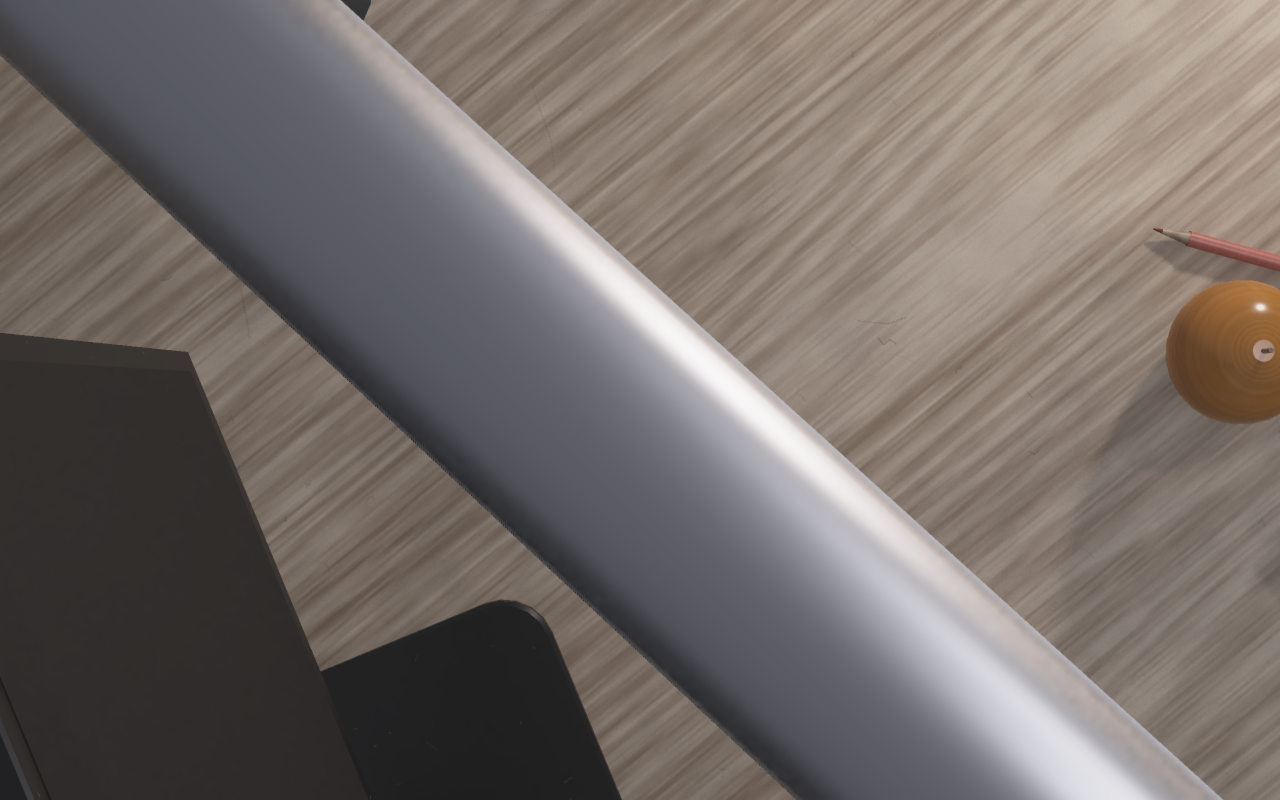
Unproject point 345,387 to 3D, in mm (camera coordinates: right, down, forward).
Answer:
(-145, -6, 879)

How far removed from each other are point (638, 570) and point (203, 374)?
0.594 meters

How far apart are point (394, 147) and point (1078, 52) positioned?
61.6cm

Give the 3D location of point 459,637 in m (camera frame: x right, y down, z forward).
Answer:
(-0.088, 0.115, 0.869)

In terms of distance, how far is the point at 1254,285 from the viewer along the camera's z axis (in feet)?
2.734

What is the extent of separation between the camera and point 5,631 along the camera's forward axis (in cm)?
43.4

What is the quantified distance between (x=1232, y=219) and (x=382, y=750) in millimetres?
490

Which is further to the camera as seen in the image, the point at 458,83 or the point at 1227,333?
the point at 458,83

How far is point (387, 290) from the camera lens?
0.330 metres

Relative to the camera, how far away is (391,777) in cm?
86.9

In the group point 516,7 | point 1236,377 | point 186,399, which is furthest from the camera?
point 516,7

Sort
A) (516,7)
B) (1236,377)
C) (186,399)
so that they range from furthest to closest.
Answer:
(516,7), (1236,377), (186,399)

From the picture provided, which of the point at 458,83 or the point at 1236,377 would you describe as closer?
the point at 1236,377

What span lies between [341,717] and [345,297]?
569mm

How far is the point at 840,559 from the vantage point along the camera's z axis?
1.060 ft

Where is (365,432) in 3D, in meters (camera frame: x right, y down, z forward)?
(-0.135, 0.016, 0.879)

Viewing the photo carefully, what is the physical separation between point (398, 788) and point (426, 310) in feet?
1.912

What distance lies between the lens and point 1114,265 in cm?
87.9

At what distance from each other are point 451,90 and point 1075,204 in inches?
12.27

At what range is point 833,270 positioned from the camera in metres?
0.879

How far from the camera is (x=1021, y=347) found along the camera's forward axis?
87.9 centimetres

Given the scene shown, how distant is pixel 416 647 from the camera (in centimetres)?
86.9

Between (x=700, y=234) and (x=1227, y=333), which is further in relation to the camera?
(x=700, y=234)
